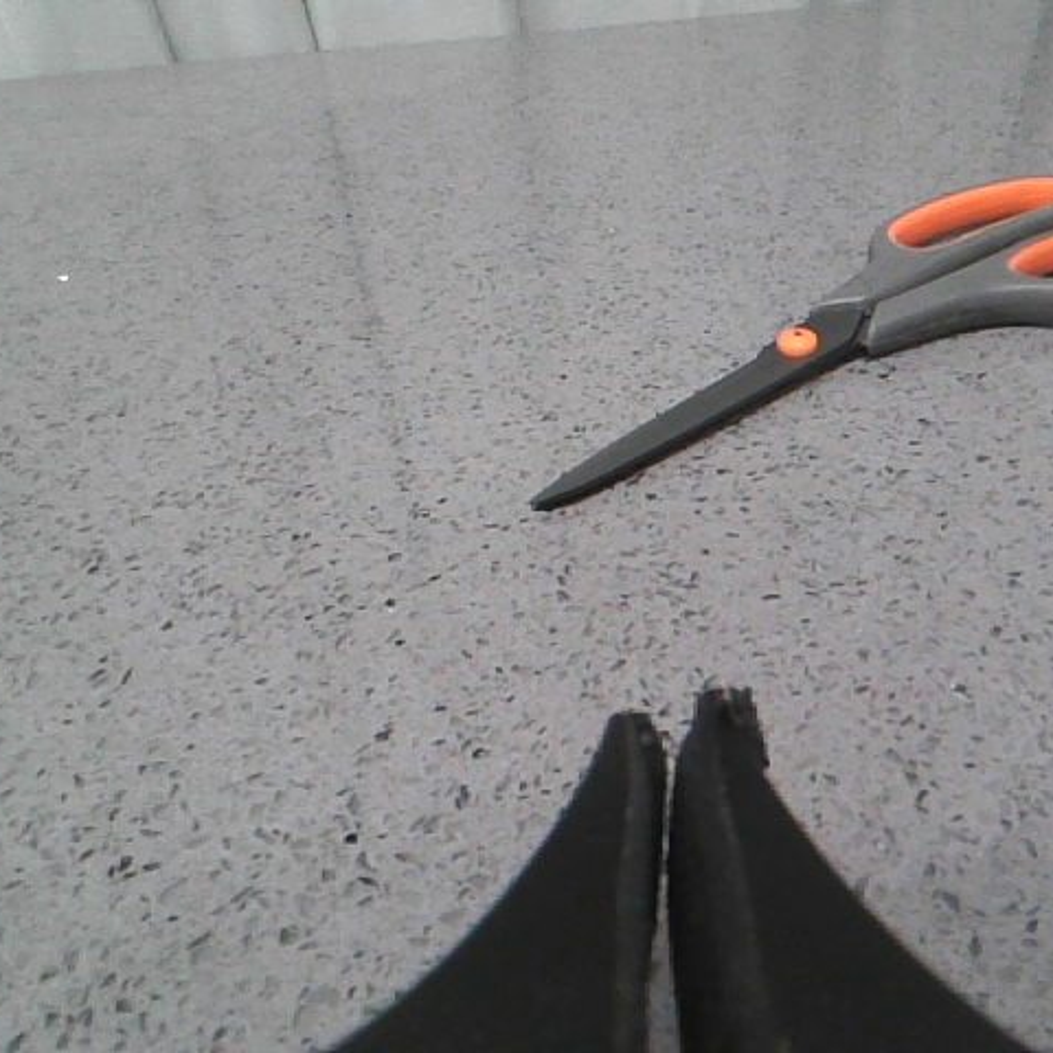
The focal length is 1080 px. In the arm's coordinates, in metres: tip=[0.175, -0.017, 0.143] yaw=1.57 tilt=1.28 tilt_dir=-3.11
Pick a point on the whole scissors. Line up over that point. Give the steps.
Whole scissors: pixel (1012, 251)
Spot straight below the gripper: (683, 973)
Gap right in the picture ≈ 0.089 m
Gap up in the picture ≈ 0.194 m
Picture right, in the arm's axes = (cos(yaw), sin(yaw)) = (cos(1.57), sin(1.57)) = (0.001, 1.000)
Picture up, in the arm's axes = (-sin(yaw), cos(yaw)) = (-1.000, 0.001)
Move = gap right * picture right + gap up * picture up = 0.089 * (0.001, 1.000) + 0.194 * (-1.000, 0.001) = (-0.194, 0.089) m
Goal = tip + move = (0.175, -0.017) + (-0.194, 0.089) = (-0.019, 0.072) m
Distance to move = sqrt((-0.194)^2 + 0.089^2) = 0.213 m
Lined up before the move (within 0.02 m)? 0.213 >= 0.02, so no
